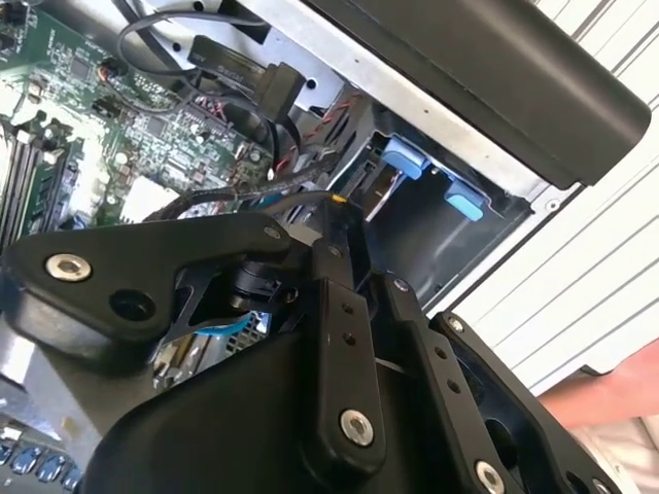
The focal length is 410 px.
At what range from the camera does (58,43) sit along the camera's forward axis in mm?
272

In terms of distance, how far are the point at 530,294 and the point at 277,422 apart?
36.3cm

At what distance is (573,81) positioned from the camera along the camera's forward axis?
0.428 ft

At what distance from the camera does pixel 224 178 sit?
315 mm

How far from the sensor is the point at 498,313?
1.276 ft

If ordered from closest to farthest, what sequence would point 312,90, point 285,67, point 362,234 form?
point 285,67 < point 362,234 < point 312,90

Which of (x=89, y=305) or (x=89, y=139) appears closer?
(x=89, y=305)

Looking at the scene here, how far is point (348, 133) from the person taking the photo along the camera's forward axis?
0.193 meters

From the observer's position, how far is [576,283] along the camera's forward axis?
1.194ft

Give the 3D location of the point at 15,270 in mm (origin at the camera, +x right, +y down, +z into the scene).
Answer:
(-49, 4, 63)

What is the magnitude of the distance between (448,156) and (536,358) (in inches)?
13.61

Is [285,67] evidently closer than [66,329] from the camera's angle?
No

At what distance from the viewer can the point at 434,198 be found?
24.2cm

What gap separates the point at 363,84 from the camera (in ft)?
0.434

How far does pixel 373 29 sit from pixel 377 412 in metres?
0.109

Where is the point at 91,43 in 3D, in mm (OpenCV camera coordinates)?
(-160, -136, 272)

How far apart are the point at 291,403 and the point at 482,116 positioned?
111 mm

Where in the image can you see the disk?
[222, 334]
